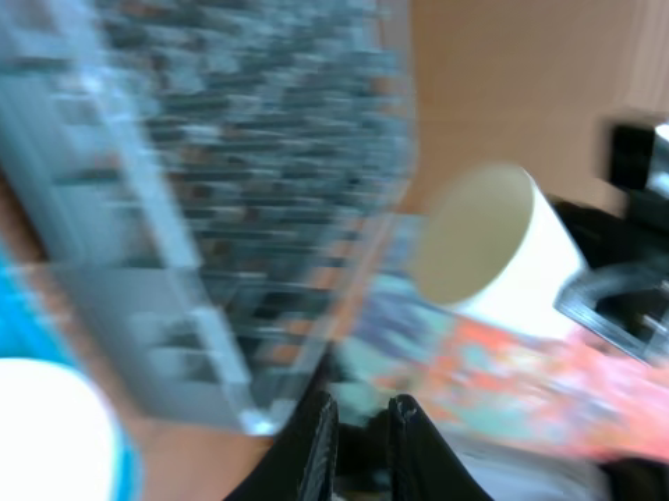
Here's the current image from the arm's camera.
Prompt: What's the length of the vector from the surface at (606, 67) to the surface at (137, 105) in cm?
Response: 71.7 cm

Prompt: Depth ordering question: the surface at (424, 391) in front of the surface at (204, 57) relative to the camera? Return a boolean.
Response: false

Prompt: Please tell me the depth of the surface at (137, 105) as seen from the camera. Report lengths in cm.
Response: 31.9 cm

Prompt: Determine whether the surface at (135, 247) is located at a distance greater than 10 cm from the camera. Return a boolean.
Response: true

Prompt: checking depth order, the surface at (606, 67) or the surface at (205, 42) nearer the camera?
Response: the surface at (205, 42)

Prompt: For this image, determine the depth of the surface at (397, 340). Report lengths in cm.
Response: 120.3 cm

Prompt: Calculate the distance from the surface at (205, 42) to the surface at (397, 340). Report lengths in cm.
Response: 96.8 cm

Prompt: distance the surface at (424, 391) and the surface at (135, 247)
Report lengths in cm.
Response: 114.8 cm

